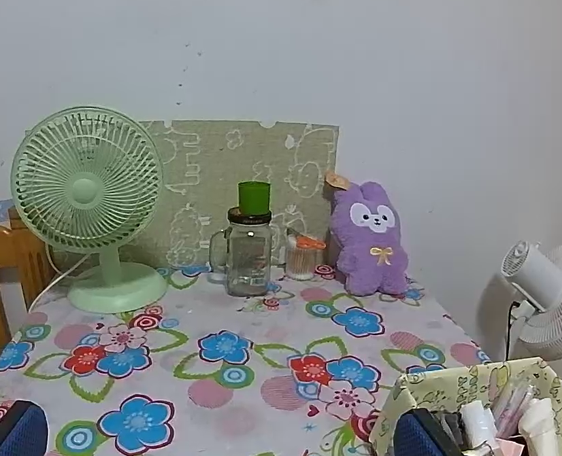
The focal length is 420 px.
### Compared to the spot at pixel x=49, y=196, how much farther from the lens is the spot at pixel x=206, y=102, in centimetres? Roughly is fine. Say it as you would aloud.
twenty-three centimetres

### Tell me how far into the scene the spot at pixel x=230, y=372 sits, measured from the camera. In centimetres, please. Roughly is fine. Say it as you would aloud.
forty-nine centimetres

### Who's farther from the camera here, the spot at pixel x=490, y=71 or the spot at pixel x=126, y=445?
the spot at pixel x=490, y=71

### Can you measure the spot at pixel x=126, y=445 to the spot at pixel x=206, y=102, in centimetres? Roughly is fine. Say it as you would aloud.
fifty-eight centimetres

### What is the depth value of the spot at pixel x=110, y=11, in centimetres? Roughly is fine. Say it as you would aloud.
sixty-four centimetres

